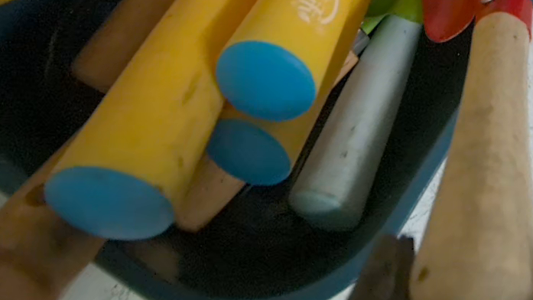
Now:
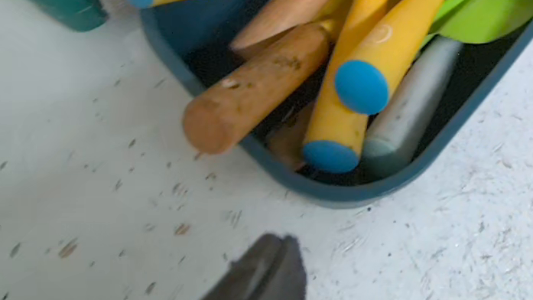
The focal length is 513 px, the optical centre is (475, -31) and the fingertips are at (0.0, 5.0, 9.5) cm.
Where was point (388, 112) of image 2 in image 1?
[326, 148]
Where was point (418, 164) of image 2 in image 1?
[370, 226]
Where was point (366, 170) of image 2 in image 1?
[307, 229]
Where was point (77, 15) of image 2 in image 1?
out of view
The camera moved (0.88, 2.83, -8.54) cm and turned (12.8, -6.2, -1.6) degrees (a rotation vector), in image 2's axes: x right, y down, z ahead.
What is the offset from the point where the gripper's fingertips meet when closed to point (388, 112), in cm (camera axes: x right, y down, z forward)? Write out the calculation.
Match in image 1: (326, 148)
Lens distortion: small
Without the rotation = (326, 148) rotated by (-12.8, 6.2, 1.6) degrees = (365, 279)
Shift in y = 279 − 112 = 167 px
Pixels from centre = 279 − (-31) = 310 px
Depth = (focal length × move down − pixels from centre × move ahead) / shift = (513 × 2.83 − 310 × (-8.54)) / 167 = (1451.79 − (-2647.4)) / 167 = 4099.19 / 167 = 24.5 cm
Right of the camera ≈ -4.2 cm
Down from the camera ≈ 6.4 cm
Offset = (right, down, depth) − fingertips = (-4.2, 6.4, 24.5) − (0.0, 5.0, 9.5) = (-4.2, 1.4, 15.0) cm
Between the fingers? no
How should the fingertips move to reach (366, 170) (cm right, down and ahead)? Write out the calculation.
Match in image 1: (307, 229)
Lens distortion: small
Without the rotation = (307, 229) rotated by (-12.8, 6.2, 1.6) degrees = (336, 377)
Shift in y = 377 − 170 = 207 px
Pixels from centre = 377 − (-31) = 408 px
Depth = (focal length × move down − pixels from centre × move ahead) / shift = (513 × 2.83 − 408 × (-8.54)) / 207 = (1451.79 − (-3484.32)) / 207 = 4936.11 / 207 = 23.8 cm
Right of the camera ≈ -5.1 cm
Down from the camera ≈ 8.7 cm
Offset = (right, down, depth) − fingertips = (-5.1, 8.7, 23.8) − (0.0, 5.0, 9.5) = (-5.1, 3.7, 14.3) cm
Between the fingers? no
